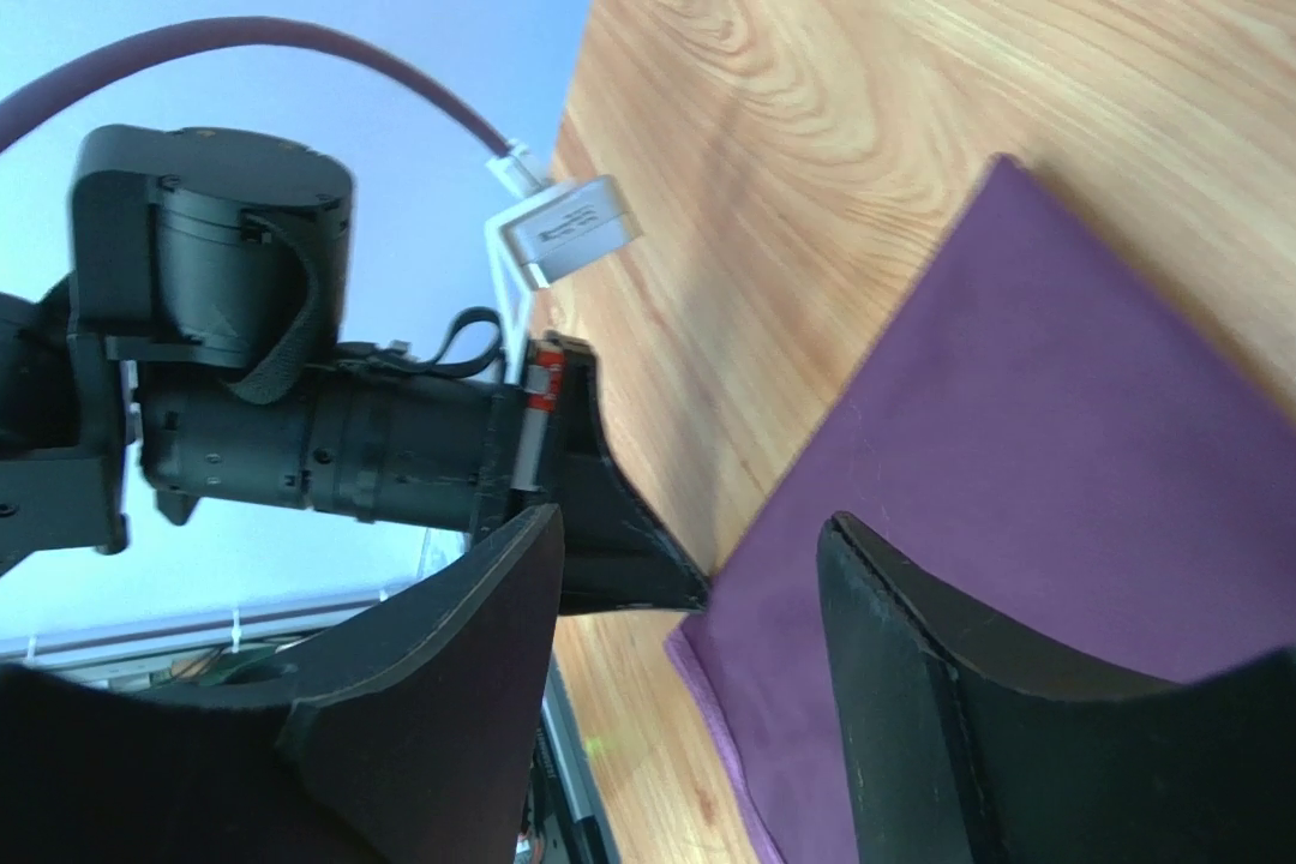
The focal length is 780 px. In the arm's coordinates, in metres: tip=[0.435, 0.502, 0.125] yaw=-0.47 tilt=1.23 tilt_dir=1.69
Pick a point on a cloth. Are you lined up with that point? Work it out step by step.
Cloth: pixel (1049, 442)
Where the gripper would land if it went straight down: (1009, 497)
Gap right in the picture ≈ 0.012 m
Gap up in the picture ≈ 0.014 m
Picture right, in the arm's axes = (cos(yaw), sin(yaw)) = (cos(-0.47), sin(-0.47)) = (0.892, -0.453)
Picture up, in the arm's axes = (-sin(yaw), cos(yaw)) = (0.453, 0.892)
Move = gap right × picture right + gap up × picture up = 0.012 × (0.892, -0.453) + 0.014 × (0.453, 0.892) = (0.017, 0.007) m
Target = tip + move = (0.435, 0.502) + (0.017, 0.007) = (0.452, 0.509) m
Distance to move = √(0.017² + 0.007²) = 0.018 m
Lined up (within 0.02 m)? 0.018 < 0.02, so yes
